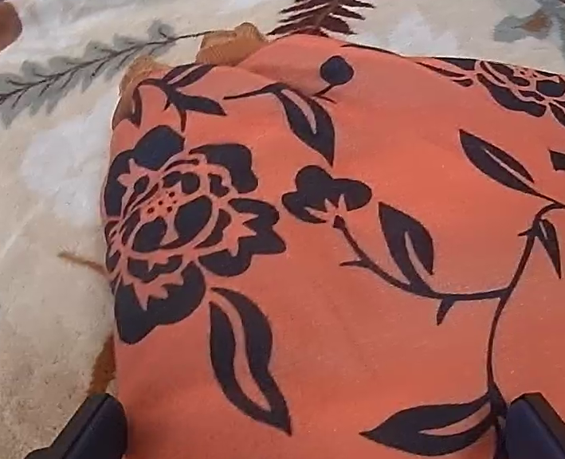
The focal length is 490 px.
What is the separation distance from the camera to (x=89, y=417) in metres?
0.10

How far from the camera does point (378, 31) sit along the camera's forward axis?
29.5 cm

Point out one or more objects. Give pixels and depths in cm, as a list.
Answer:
- orange garment (393, 233): 13.3 cm

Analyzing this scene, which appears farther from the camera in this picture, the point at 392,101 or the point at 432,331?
the point at 392,101

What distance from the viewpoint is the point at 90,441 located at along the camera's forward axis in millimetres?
92

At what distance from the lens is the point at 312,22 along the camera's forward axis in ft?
0.98

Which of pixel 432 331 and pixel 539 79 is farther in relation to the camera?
pixel 539 79

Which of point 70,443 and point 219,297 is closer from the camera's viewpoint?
point 70,443

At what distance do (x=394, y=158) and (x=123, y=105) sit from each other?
0.337ft

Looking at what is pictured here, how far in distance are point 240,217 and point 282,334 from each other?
3.6cm

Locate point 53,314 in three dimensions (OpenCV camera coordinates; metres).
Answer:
(-0.089, 0.032, 0.174)

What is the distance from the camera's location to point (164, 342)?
0.12 m

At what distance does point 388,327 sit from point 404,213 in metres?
0.04

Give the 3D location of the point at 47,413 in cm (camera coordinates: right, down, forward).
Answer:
(-8.4, 6.3, 15.0)

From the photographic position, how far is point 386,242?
132 mm

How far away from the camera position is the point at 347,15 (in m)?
0.31

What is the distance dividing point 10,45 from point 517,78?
0.32 m

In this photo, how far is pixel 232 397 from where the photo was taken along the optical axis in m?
0.10
